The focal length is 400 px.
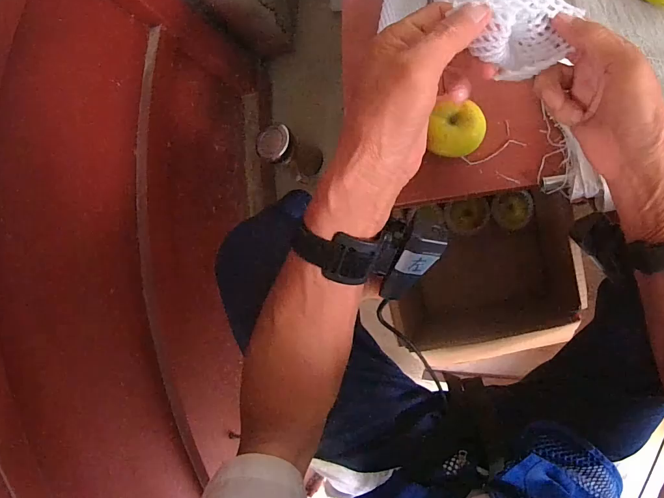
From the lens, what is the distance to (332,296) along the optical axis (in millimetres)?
278

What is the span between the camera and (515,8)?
20.2 centimetres

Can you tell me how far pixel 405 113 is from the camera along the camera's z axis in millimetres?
218

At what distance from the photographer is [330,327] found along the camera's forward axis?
0.945ft

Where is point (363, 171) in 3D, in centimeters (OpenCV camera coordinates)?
(1.8, -4.6, 23.4)

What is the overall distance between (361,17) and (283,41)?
457mm

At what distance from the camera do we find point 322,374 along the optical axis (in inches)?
11.76

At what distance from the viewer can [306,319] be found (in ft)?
0.93

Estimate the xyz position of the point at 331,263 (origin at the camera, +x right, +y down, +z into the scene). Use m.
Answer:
(-0.001, 0.009, 0.264)

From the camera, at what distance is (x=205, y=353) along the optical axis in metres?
0.57

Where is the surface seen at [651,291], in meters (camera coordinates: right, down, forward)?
(0.237, 0.040, 0.232)

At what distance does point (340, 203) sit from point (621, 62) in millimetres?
196

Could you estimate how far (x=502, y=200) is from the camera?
2.226 feet

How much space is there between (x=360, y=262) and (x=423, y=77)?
0.406ft

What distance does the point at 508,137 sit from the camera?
0.36 m
